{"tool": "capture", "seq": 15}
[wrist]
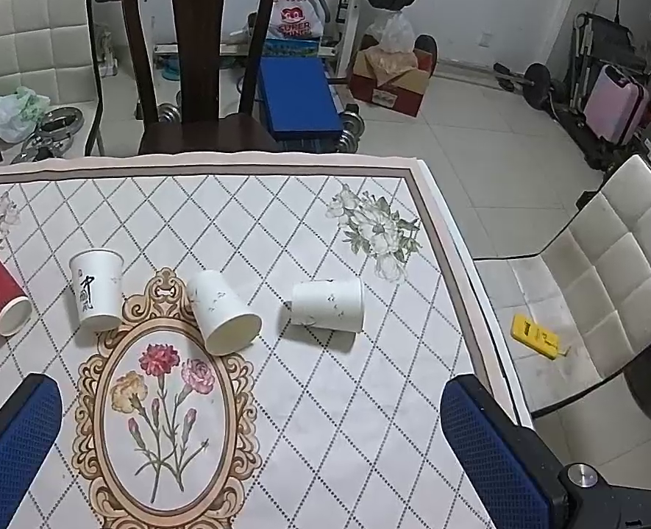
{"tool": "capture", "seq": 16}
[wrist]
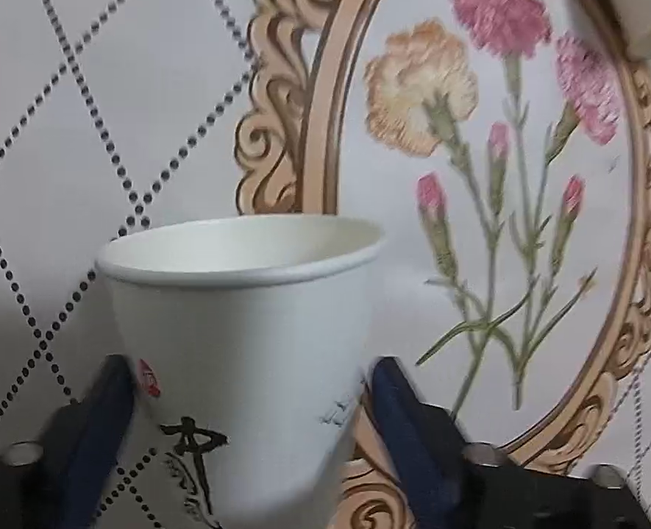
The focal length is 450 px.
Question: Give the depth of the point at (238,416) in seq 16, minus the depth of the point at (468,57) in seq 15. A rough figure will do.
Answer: -2.6 meters.

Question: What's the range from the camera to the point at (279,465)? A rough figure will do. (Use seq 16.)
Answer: 0.1 meters.

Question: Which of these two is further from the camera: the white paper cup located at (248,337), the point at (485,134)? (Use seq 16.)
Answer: The point at (485,134).

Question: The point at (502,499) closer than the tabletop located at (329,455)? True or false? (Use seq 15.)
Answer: True.

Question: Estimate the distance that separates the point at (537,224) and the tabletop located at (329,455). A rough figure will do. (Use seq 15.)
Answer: 1.8 meters.

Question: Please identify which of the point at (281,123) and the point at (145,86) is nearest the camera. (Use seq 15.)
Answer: The point at (145,86).

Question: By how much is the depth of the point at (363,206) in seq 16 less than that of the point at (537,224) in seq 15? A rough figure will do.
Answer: 1.8 meters.

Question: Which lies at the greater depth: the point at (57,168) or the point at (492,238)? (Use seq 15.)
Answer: The point at (492,238).

